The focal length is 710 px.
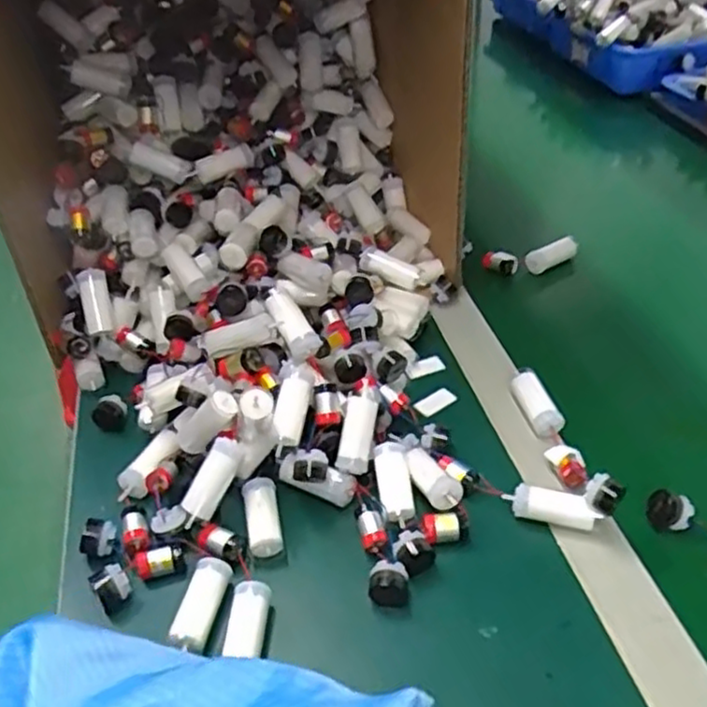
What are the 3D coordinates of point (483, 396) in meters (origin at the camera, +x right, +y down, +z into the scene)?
(0.096, 0.032, 0.531)

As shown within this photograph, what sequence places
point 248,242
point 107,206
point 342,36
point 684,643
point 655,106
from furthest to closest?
point 655,106, point 342,36, point 107,206, point 248,242, point 684,643

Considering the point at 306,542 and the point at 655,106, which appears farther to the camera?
the point at 655,106

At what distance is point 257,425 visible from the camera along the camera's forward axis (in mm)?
445

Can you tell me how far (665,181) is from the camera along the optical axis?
0.94 metres

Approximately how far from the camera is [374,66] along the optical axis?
0.68 m

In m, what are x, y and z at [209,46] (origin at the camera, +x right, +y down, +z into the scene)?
(-0.129, -0.275, 0.640)

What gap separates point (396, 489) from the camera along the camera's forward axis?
0.45 meters

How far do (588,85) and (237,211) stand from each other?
0.71m

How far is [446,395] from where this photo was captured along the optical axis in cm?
53.8

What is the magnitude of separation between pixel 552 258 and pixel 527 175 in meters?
0.51

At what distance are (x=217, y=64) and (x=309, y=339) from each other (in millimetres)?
320

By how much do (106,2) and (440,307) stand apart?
1.311 ft

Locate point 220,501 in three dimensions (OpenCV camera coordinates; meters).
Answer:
(-0.083, 0.092, 0.443)

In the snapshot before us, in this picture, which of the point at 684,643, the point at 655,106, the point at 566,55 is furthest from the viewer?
the point at 566,55

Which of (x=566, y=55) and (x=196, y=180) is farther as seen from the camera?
(x=566, y=55)

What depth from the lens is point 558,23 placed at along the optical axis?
3.504 ft

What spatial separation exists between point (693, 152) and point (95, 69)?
0.71 meters

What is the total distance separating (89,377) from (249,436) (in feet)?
0.56

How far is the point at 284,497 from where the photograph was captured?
0.46m

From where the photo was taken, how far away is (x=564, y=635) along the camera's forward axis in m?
0.39

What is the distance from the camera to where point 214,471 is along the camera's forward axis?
0.43 metres

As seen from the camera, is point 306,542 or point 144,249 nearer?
point 306,542
